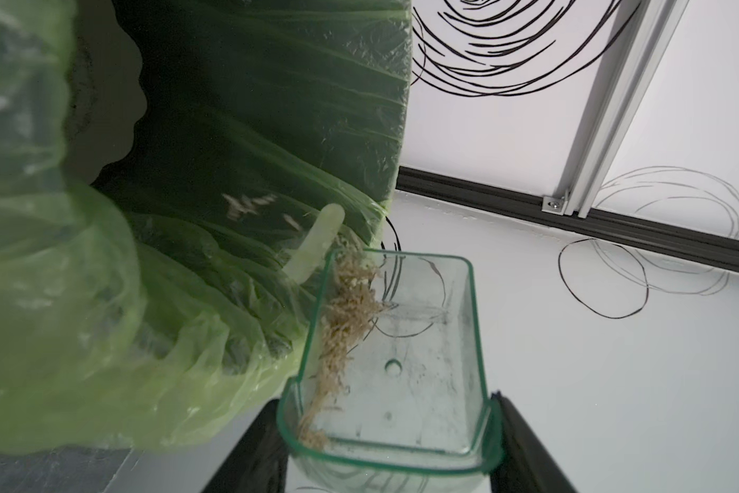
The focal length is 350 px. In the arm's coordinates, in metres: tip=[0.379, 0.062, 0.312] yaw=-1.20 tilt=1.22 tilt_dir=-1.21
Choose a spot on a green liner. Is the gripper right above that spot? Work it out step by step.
Green liner: pixel (219, 117)
Spot straight below the gripper: (311, 384)
Offset right in the picture: about 0.141 m (as if seen from straight overhead; perspective puts the point's pixel left of the landing spot)
Offset up in the picture: about 0.028 m
Picture right, in the arm's axes = (cos(yaw), sin(yaw)) = (cos(-1.20), sin(-1.20)) = (0.362, -0.932)
Picture up, in the arm's axes = (-sin(yaw), cos(yaw)) = (0.932, 0.362)
Move = offset right * picture right + offset up * picture up = 0.141 * (0.362, -0.932) + 0.028 * (0.932, 0.362) = (0.077, -0.121) m
Goal = tip + move = (0.379, 0.062) + (0.077, -0.121) = (0.456, -0.059) m
Distance to move = sqrt(0.077^2 + (-0.121)^2) = 0.143 m
Lined up (within 0.02 m)? 0.143 >= 0.02, so no
